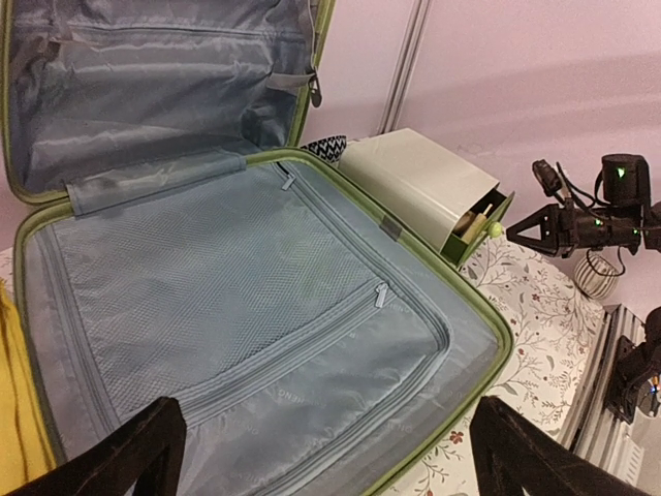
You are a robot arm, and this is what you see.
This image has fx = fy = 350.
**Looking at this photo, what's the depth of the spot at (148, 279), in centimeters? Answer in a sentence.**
The range from the camera to the spot at (148, 279) is 34 cm.

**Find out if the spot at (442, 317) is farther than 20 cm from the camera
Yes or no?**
yes

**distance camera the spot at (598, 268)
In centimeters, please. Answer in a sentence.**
Measured from the camera, the spot at (598, 268) is 55 cm away.

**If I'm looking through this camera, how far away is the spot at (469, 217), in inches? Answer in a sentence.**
The distance between the lens and the spot at (469, 217) is 19 in.

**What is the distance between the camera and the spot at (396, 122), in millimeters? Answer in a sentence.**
Looking through the camera, the spot at (396, 122) is about 892 mm away.

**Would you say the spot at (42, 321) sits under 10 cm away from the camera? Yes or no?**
no

